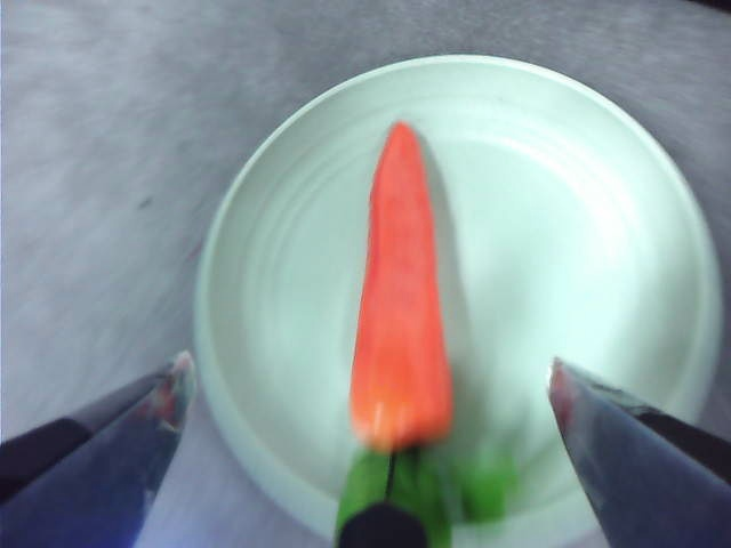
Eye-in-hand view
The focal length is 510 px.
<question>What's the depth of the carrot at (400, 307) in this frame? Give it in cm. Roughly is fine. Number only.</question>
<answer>19</answer>
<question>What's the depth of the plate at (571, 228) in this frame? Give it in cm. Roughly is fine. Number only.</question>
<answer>21</answer>
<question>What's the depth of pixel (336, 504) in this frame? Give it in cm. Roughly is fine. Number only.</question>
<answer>22</answer>
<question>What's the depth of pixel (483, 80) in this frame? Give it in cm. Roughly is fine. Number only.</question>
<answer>22</answer>
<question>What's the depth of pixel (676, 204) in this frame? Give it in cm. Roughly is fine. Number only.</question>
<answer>19</answer>
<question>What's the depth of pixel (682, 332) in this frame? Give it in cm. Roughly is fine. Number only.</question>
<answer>20</answer>
